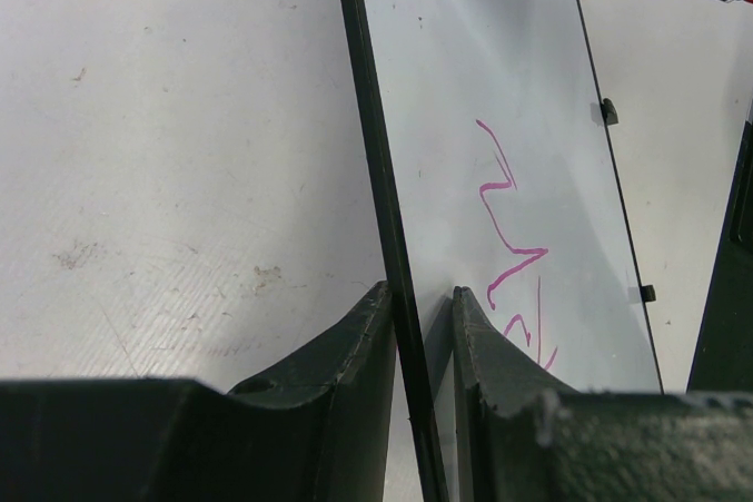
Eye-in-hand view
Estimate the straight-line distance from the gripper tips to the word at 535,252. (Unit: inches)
about 3.3 in
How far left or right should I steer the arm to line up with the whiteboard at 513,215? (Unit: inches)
1.4 in right
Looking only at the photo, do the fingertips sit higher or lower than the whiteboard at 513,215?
lower
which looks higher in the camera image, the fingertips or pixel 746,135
pixel 746,135
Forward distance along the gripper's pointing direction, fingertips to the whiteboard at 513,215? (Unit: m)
about 0.057 m
